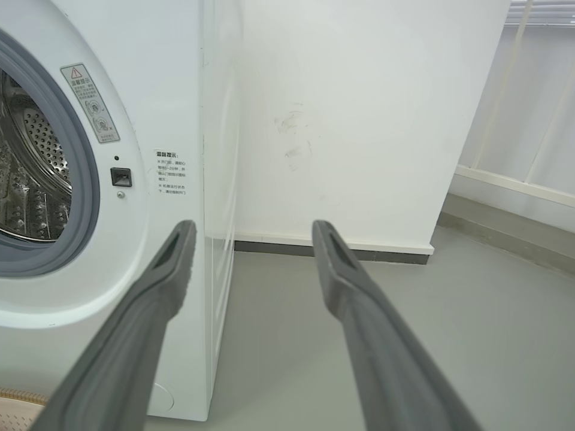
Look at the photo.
Prompt: Is point column 524, row 261 farther from the camera than point column 19, row 366? Reply YES or NO.
Response: YES.

Prompt: Is point column 563, row 233 farther from the camera than point column 326, row 134? Reply YES or NO.
Response: YES.

Prompt: Is point column 532, row 76 farther from the camera than point column 297, row 157? Reply YES or NO.
Response: YES.

